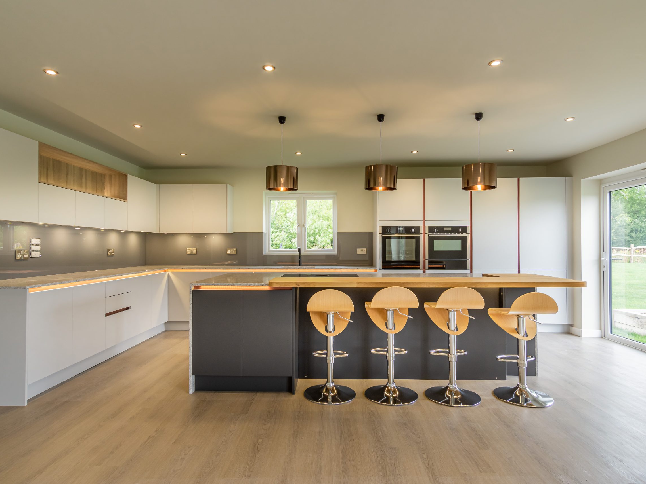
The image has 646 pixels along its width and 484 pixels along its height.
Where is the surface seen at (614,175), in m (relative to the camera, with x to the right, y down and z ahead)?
(3.67, -0.84, 4.71)

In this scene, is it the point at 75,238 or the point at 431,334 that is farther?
the point at 75,238

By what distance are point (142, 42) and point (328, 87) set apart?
132 cm

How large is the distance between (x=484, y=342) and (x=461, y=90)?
85.9 inches

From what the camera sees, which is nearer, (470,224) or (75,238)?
(75,238)

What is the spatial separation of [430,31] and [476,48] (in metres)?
0.39

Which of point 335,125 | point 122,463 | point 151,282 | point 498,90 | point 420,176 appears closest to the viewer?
point 122,463

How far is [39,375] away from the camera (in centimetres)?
290

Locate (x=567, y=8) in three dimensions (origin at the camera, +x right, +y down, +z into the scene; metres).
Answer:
(1.27, -1.22, 1.94)

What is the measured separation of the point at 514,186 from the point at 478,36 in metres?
3.64

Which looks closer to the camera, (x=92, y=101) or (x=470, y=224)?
(x=92, y=101)

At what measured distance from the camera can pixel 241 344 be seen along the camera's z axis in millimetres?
3070

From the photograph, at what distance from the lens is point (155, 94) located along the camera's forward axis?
117 inches

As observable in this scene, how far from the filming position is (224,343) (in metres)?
3.08

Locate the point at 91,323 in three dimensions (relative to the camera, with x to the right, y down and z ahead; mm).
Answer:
(-2243, 795, 3533)

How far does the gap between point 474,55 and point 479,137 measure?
2.08 m

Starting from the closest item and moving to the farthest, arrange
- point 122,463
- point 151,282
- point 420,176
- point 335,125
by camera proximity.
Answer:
1. point 122,463
2. point 335,125
3. point 151,282
4. point 420,176

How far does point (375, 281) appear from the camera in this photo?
2.97m

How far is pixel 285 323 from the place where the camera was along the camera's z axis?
121 inches

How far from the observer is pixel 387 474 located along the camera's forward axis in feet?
6.46

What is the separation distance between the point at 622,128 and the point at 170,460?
5090 mm

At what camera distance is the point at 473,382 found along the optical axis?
3.33m

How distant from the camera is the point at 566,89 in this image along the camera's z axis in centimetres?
295
